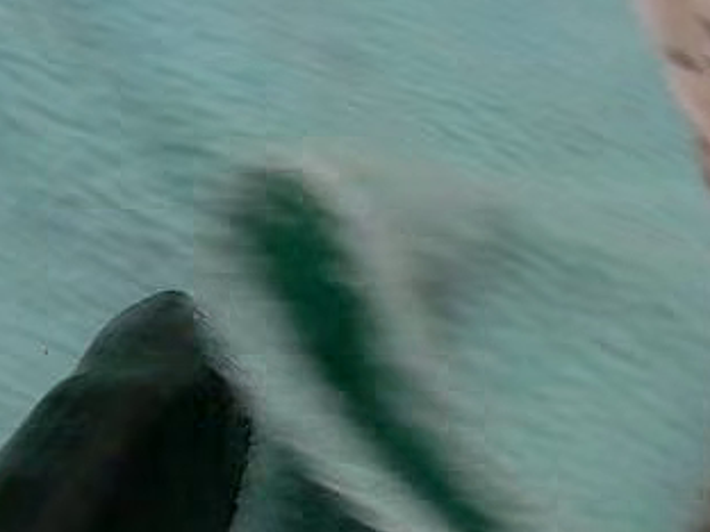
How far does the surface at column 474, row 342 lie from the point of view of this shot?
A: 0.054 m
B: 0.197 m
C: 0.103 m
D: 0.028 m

C

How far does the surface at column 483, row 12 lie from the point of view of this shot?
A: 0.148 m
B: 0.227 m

A

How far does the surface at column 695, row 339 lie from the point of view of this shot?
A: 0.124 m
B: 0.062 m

A

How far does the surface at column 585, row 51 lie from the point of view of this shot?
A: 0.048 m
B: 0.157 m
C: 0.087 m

B

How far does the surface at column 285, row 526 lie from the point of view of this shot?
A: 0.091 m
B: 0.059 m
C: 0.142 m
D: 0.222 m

A

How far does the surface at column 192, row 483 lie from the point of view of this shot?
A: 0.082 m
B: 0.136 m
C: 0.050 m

A

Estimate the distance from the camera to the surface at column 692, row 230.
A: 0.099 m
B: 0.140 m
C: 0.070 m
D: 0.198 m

B

